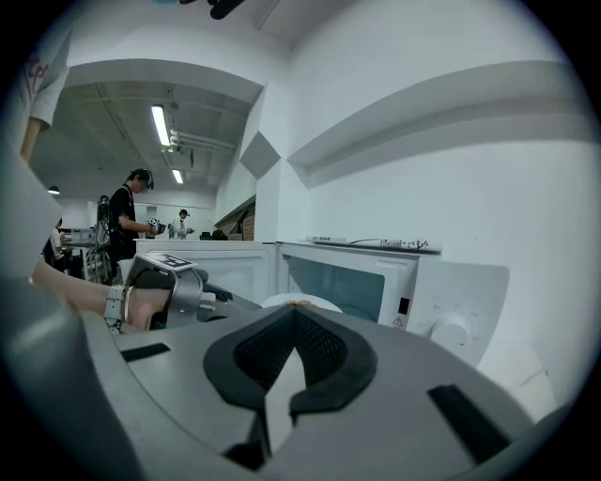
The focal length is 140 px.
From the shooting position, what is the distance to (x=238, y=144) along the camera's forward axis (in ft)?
7.628

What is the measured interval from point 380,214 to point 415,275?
0.421 metres

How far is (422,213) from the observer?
382 millimetres

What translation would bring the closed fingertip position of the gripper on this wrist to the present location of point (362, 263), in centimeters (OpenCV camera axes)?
(10.4, -1.3, 10.1)

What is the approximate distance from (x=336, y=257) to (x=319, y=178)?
0.653m

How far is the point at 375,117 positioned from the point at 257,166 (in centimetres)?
80.1

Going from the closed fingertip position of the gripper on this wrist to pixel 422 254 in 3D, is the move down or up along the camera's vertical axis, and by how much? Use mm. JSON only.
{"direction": "up", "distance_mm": 32}

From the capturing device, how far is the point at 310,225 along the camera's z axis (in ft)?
2.739

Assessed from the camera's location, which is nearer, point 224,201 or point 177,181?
point 224,201

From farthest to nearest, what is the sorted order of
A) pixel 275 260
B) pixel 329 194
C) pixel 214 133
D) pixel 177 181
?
pixel 177 181 → pixel 214 133 → pixel 329 194 → pixel 275 260

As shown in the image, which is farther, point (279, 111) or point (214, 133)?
point (214, 133)

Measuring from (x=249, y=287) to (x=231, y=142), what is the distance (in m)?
3.566

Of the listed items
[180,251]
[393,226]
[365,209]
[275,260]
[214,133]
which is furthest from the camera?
[214,133]

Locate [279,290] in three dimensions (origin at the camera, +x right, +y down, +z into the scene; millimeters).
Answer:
(-62, 157, 406)

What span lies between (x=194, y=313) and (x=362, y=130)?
0.740m

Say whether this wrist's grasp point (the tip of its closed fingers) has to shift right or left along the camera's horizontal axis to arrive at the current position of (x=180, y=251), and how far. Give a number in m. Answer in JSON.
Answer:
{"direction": "left", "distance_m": 0.257}

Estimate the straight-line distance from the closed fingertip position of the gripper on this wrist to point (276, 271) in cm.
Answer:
30.7

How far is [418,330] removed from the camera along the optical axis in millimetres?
114

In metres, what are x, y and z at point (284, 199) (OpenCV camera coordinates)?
(-0.090, -0.212, 0.767)

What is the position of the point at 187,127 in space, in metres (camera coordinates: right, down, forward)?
(-2.387, -2.341, 2.057)

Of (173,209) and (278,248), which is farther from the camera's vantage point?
(173,209)

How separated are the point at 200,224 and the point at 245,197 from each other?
435.8cm

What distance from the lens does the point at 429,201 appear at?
36.0 cm

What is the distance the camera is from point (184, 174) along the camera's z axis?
152.89 inches

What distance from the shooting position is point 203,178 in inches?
175.33

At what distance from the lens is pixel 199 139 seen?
7.054 feet

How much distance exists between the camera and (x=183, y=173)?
3780 mm
